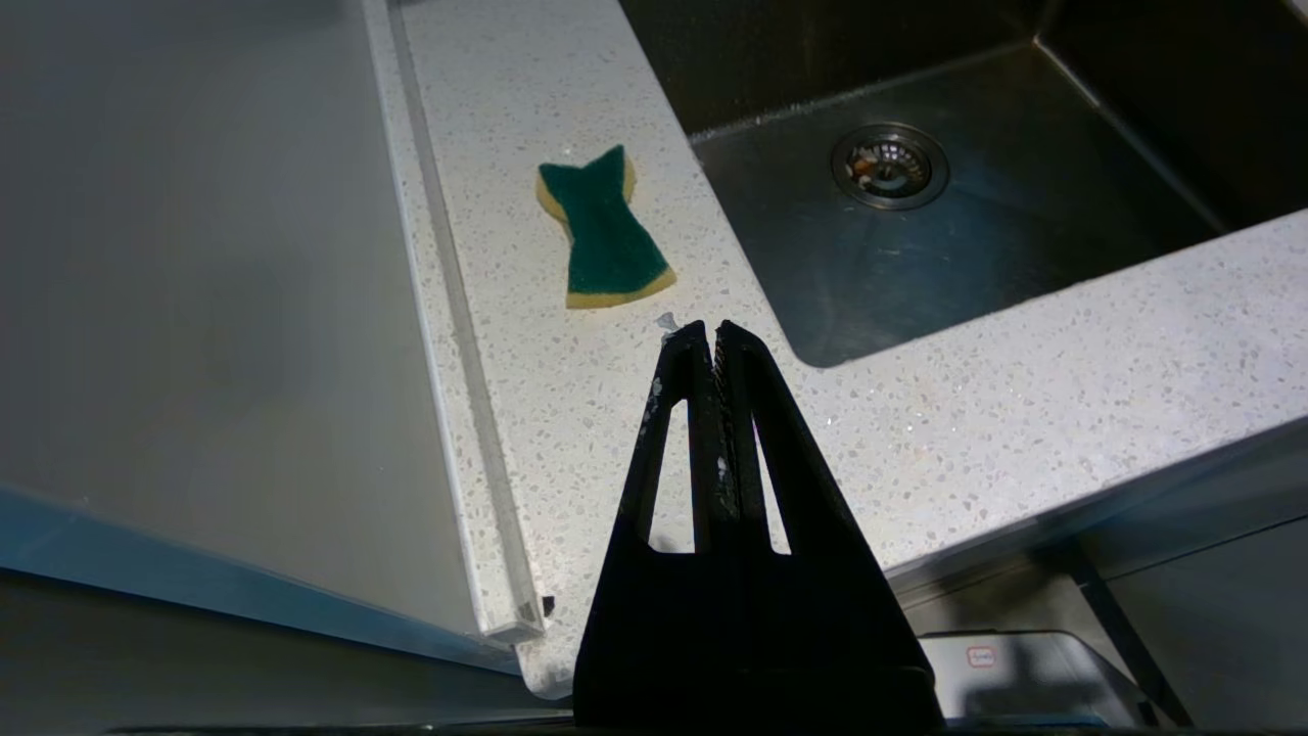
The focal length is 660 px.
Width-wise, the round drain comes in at 116 mm.
